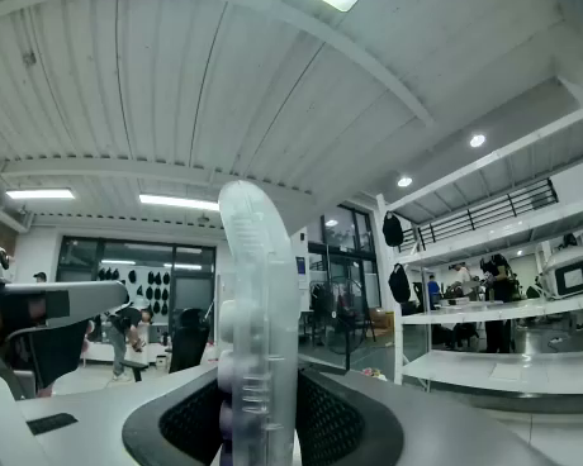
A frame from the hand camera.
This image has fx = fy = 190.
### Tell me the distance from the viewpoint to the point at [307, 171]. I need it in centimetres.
Roughly 261.0 cm.

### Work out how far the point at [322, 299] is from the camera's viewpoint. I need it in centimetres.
Roughly 449.1 cm.

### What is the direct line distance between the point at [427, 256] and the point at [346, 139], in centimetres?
Roughly 154.9 cm.

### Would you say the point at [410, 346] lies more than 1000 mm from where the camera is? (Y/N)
Y.

